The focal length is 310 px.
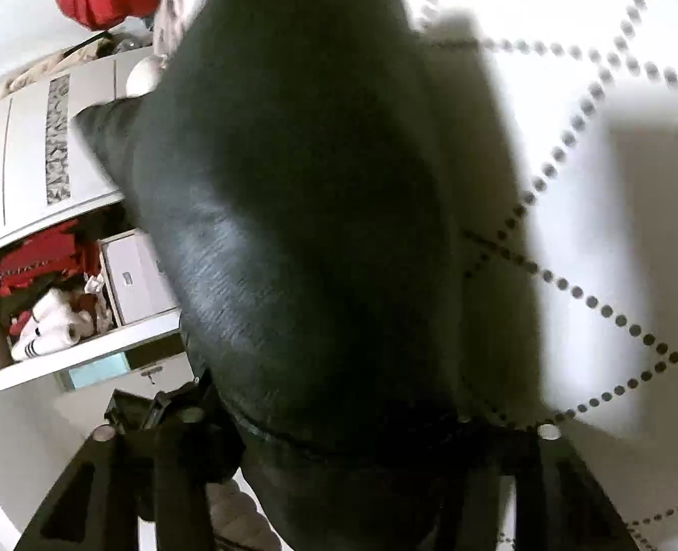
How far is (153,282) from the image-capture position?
4.917 ft

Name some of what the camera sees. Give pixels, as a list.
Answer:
- mat (629,183)

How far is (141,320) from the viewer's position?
4.743 ft

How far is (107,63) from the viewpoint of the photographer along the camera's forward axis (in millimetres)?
1178

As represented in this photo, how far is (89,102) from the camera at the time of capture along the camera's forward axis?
1157 mm

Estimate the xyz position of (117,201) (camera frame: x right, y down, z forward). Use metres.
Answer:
(-1.214, -0.408, 1.343)

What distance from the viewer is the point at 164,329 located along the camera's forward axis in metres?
1.46

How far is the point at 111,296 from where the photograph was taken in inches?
53.38

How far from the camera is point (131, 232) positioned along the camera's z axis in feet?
4.70

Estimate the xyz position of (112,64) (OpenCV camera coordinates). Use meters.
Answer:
(-1.413, -1.344, 1.198)

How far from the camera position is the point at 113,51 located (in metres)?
1.21
